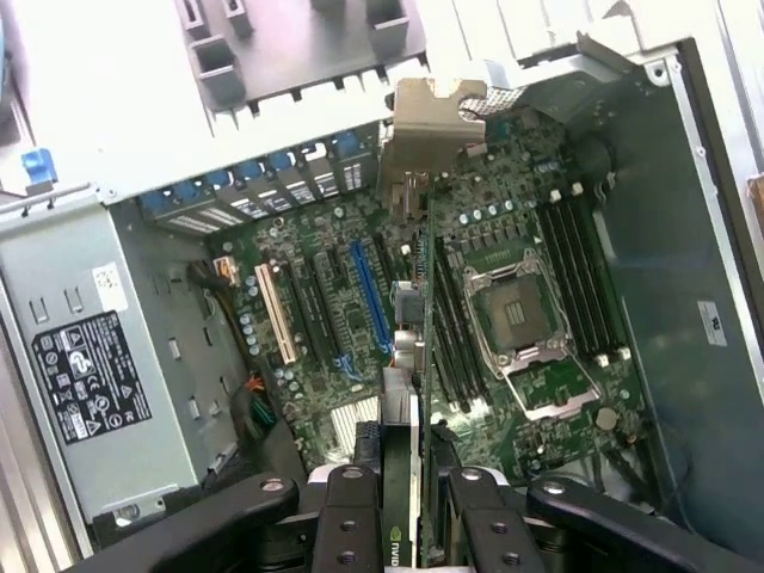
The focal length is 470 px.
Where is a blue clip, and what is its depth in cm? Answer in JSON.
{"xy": [38, 161], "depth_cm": 26.0}
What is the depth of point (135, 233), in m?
0.281
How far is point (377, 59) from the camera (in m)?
0.422
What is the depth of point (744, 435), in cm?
29.8
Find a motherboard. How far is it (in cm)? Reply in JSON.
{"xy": [537, 390], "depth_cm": 41.4}
